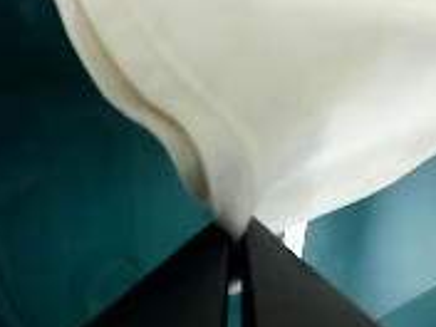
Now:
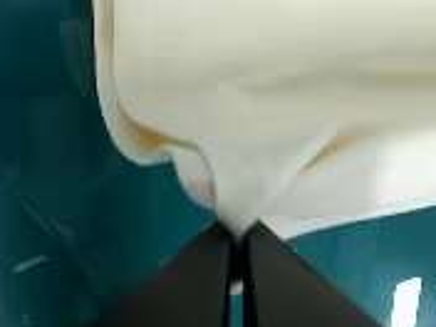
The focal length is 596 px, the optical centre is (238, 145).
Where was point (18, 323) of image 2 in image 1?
out of view
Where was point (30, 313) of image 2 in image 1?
out of view
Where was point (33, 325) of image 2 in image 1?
out of view
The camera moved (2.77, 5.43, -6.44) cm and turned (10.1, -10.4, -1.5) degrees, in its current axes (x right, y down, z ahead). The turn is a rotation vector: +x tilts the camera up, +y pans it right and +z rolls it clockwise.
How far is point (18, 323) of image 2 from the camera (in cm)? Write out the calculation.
Match in image 1: out of view, so can't triangulate
Depth by eye ≈ 29.3 cm
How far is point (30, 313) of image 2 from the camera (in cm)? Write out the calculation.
Match in image 1: out of view, so can't triangulate
Depth by eye ≈ 29.5 cm
